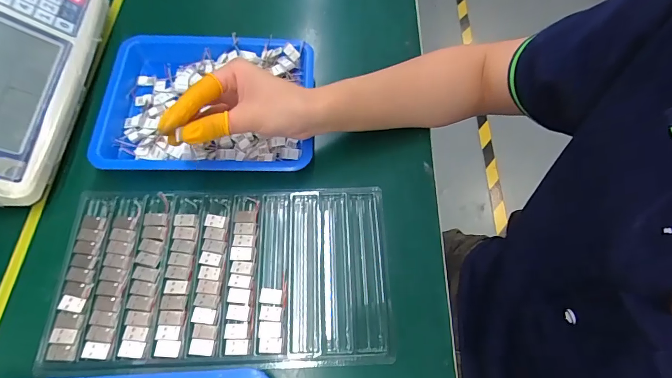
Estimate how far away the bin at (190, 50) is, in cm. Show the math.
Edges: (90, 139), (314, 142)
Physical span ≈ 24.2 cm
Apparent span = sqrt((314 - 90)^2 + (142 - 139)^2) = 224 px
Focal length ≈ 350 px
Distance = focal length * physical span / apparent span = 350 * 24.2 / 224 = 37.8 cm
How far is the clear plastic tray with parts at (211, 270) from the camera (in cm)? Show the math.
Edges: (57, 285), (388, 276)
Physical span ≈ 30.1 cm
Apparent span = sqrt((388 - 57)^2 + (285 - 276)^2) = 331 px
Distance = focal length * physical span / apparent span = 350 * 30.1 / 331 = 31.8 cm
